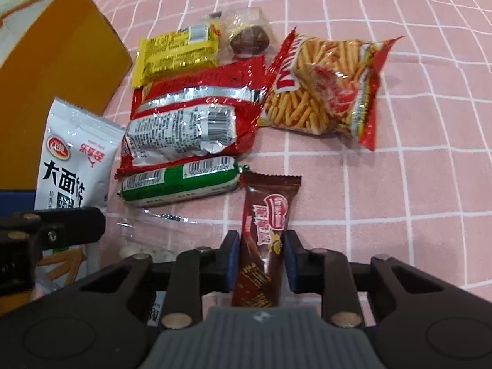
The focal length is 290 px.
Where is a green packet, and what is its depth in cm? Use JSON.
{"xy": [212, 176], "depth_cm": 17.1}
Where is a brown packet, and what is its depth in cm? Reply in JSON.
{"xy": [269, 195], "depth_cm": 13.9}
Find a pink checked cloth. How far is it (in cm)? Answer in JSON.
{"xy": [464, 190], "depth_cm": 15.6}
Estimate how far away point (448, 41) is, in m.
0.206
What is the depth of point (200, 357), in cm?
4.5
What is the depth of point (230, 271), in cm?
9.3
